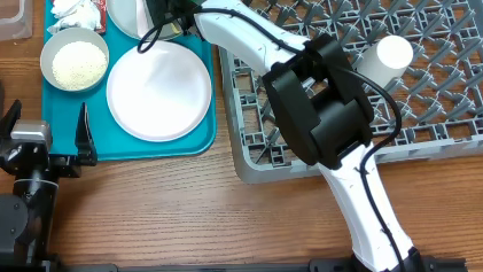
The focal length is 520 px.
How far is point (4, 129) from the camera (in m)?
0.72
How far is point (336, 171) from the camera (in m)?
0.60
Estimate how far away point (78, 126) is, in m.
0.72
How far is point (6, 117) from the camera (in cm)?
73.1
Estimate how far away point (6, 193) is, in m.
0.60
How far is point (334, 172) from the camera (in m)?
0.60
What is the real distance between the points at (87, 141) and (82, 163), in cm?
6.2
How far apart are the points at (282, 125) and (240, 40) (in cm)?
11.4
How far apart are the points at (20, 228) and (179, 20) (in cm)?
33.4
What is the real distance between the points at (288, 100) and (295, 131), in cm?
4.2
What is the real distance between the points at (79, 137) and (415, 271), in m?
0.48
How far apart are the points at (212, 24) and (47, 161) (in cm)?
28.1
